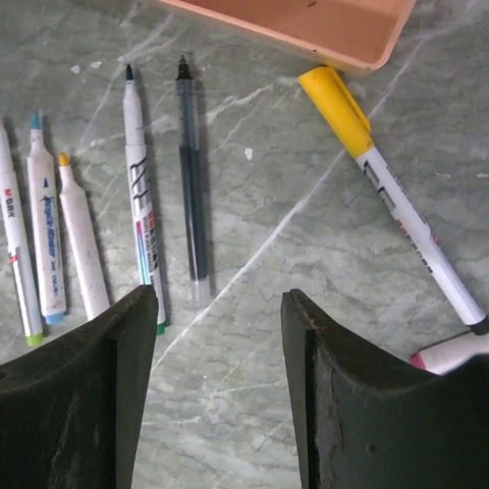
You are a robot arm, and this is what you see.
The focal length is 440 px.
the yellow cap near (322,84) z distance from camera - 18.2 centimeters.
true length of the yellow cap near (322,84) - 4.0 centimeters.
